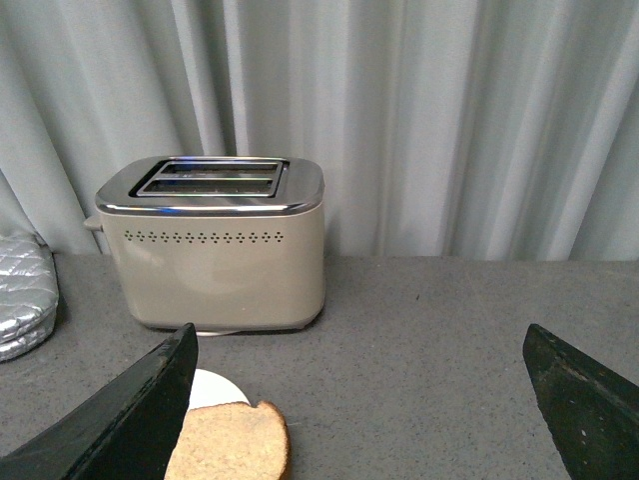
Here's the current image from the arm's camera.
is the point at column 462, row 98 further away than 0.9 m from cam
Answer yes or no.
No.
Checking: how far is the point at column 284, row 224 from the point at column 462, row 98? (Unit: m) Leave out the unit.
0.305
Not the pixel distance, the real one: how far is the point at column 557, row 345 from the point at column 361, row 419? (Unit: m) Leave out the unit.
0.343
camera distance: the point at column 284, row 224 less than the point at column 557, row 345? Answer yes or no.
No.
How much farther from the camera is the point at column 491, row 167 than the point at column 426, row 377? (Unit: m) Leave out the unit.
0.171
